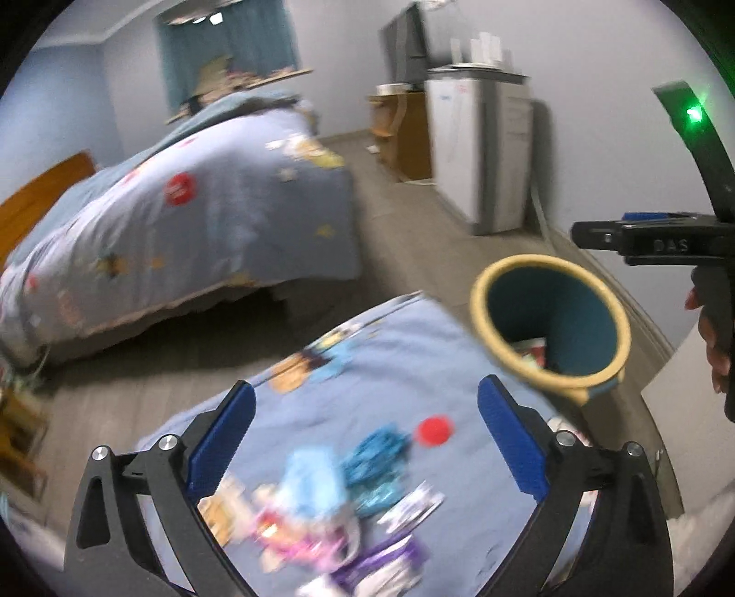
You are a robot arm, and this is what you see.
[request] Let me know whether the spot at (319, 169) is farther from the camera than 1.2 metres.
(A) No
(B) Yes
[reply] (A) No
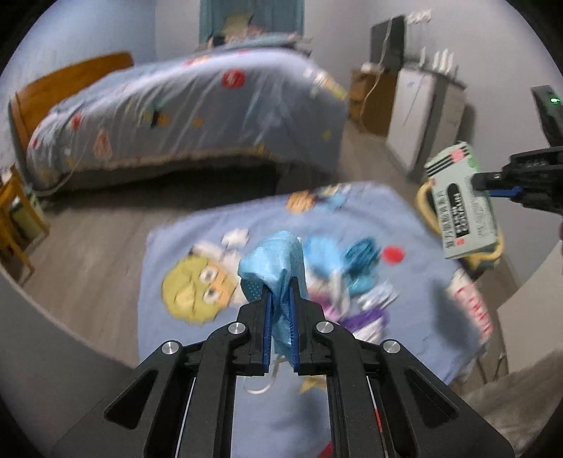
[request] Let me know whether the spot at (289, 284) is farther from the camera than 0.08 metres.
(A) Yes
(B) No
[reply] (A) Yes
